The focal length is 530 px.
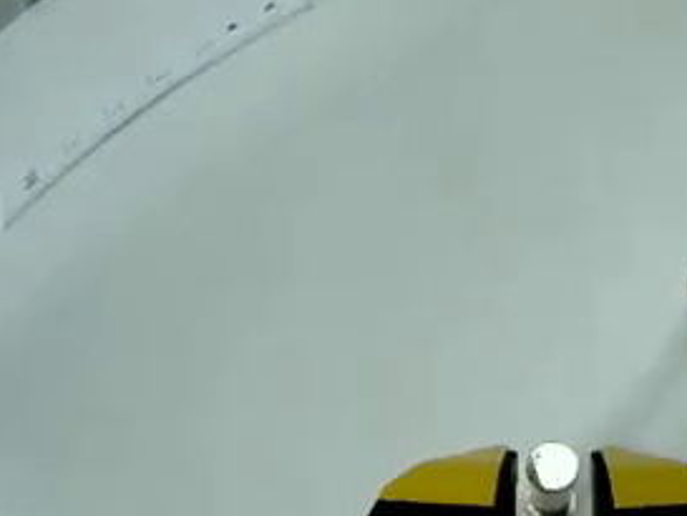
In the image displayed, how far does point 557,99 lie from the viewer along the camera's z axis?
0.252 meters

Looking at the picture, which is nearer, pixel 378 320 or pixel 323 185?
pixel 378 320

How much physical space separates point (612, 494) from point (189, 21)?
484 millimetres

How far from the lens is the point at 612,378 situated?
0.165m

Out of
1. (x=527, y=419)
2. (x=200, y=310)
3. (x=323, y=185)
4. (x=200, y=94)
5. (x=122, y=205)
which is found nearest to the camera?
(x=527, y=419)

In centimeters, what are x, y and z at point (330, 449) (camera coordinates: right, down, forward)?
(-0.8, 6.8, 18.6)

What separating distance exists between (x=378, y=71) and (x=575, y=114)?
0.123 meters

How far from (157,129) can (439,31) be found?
0.657ft

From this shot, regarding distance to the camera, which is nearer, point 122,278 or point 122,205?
point 122,278

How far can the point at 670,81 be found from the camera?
238 millimetres

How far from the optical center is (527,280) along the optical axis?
198 millimetres

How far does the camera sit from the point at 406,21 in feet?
1.105

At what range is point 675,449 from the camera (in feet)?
0.470

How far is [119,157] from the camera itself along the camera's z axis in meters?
0.340

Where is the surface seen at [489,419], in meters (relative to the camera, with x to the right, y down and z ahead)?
(0.047, 0.056, 0.173)

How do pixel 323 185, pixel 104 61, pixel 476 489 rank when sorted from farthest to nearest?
pixel 104 61
pixel 323 185
pixel 476 489

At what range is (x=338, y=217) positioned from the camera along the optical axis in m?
0.247

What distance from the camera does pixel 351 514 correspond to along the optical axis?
17.0 cm

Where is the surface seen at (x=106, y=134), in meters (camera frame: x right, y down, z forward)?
(-0.184, -0.083, 0.366)

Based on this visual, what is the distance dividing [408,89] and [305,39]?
0.113 m

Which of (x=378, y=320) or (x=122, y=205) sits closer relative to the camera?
(x=378, y=320)

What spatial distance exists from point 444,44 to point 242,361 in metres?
0.221

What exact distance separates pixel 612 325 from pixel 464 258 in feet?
0.217
